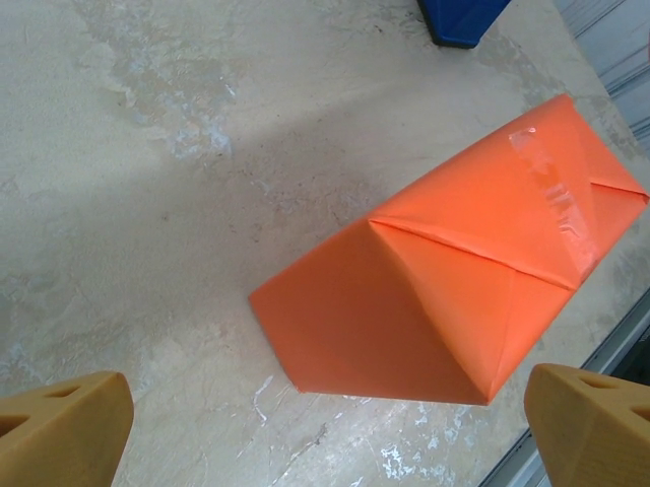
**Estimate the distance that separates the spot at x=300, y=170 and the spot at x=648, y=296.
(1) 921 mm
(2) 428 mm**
2

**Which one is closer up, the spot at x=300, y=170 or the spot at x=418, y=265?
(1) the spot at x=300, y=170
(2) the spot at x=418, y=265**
2

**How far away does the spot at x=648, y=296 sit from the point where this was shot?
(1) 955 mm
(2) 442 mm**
2

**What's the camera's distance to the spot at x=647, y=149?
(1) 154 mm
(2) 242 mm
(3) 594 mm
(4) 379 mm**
3

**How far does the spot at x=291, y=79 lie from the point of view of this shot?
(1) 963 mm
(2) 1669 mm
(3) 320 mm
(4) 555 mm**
3

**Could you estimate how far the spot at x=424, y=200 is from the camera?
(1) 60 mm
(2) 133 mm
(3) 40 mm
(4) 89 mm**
2

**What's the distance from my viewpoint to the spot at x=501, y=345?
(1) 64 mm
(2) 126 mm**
2

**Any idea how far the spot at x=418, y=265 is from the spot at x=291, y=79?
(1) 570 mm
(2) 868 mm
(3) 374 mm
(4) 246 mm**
4

